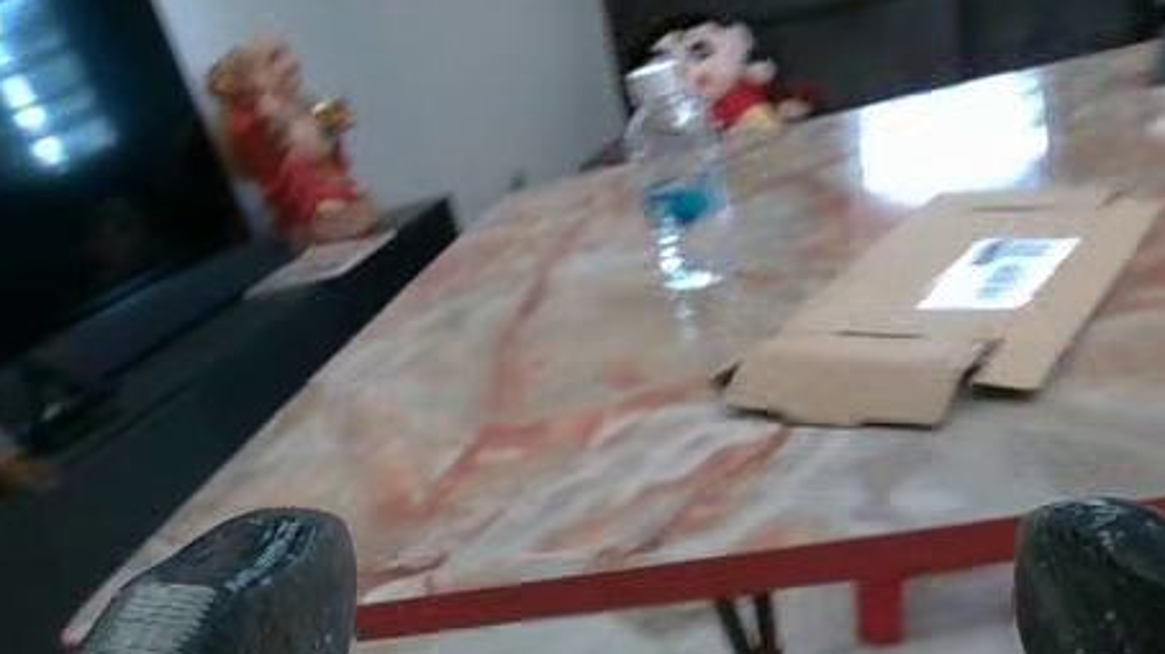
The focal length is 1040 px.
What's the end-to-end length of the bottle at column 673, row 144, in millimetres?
139 millimetres
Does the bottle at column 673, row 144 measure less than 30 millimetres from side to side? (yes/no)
No
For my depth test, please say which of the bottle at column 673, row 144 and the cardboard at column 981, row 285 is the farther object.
The bottle
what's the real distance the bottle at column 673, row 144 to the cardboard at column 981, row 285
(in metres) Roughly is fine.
0.22 metres
